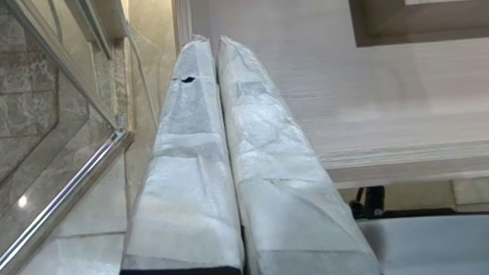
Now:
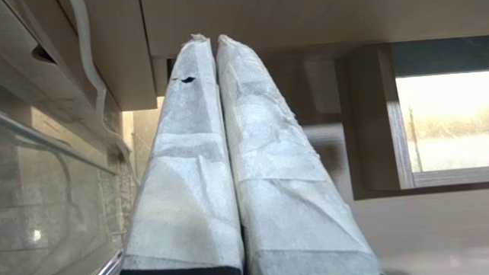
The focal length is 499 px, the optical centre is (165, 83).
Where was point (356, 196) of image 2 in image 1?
[358, 43]
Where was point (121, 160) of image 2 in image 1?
[116, 45]
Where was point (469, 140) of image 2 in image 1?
out of view
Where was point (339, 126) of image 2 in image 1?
out of view
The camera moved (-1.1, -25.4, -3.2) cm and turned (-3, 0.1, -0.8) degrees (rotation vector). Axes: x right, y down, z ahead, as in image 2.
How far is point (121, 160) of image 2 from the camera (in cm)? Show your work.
Match in image 1: (116, 45)
Lens distortion: small
With the camera's turn undone = (116, 45) rotated by (3, -0.1, 0.8) degrees = (116, 18)
Shift in y = 18 - 160 = -142 px
Pixels from centre = 18 - 83 = -65 px
Depth = (focal length * move down - pixels from centre * move ahead) / shift = (499 * (-25.4) - (-65) * (-3.2)) / (-142) = (-12674.6 - 208) / (-142) = -12882.6 / (-142) = 90.7 cm
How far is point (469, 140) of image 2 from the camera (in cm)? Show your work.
Match in image 1: out of view, so can't triangulate
Depth ≈ 73.4 cm
